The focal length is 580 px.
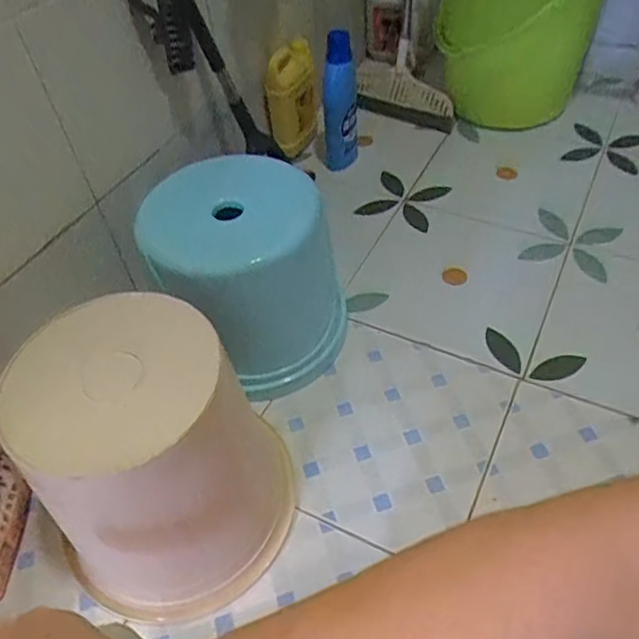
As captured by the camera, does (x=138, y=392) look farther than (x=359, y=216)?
No

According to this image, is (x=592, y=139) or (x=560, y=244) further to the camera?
(x=592, y=139)

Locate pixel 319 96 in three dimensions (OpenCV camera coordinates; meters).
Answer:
(0.001, -0.431, 1.128)

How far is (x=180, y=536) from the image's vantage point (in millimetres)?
556

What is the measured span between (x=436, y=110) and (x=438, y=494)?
90.5 centimetres

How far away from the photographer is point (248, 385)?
822 mm

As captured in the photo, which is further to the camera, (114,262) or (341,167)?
(341,167)

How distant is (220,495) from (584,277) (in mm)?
663

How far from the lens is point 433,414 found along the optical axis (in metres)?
0.79

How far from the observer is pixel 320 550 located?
2.242 ft

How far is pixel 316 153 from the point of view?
4.036ft

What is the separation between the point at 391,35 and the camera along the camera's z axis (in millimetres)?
1395

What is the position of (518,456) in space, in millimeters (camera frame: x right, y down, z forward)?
(256, 175, 746)

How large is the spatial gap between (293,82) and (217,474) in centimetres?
81.9

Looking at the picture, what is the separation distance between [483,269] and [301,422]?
448 mm

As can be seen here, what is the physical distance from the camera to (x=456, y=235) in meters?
1.04

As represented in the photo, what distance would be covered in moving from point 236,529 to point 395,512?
19.9cm

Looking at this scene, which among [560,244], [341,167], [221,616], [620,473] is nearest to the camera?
[221,616]

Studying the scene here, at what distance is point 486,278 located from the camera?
1.05 meters

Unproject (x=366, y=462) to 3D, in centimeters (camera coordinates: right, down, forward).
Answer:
(6.1, 18.5, 75.0)

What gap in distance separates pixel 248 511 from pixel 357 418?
217 millimetres

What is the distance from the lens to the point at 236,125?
3.284ft

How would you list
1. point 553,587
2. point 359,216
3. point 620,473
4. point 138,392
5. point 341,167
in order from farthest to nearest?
point 341,167 > point 359,216 > point 620,473 > point 138,392 > point 553,587
